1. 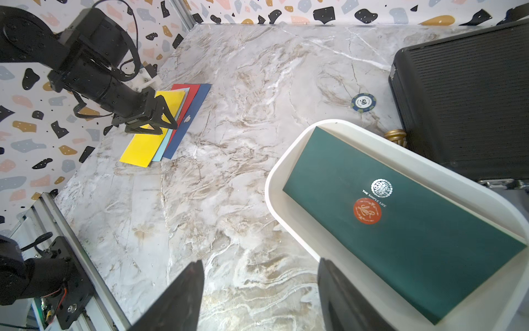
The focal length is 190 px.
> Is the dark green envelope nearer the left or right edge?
Right
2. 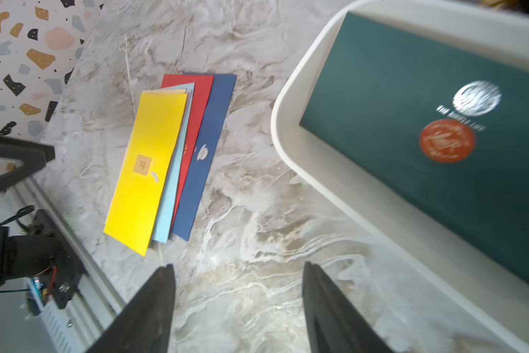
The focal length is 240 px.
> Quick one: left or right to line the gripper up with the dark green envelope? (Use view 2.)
Right
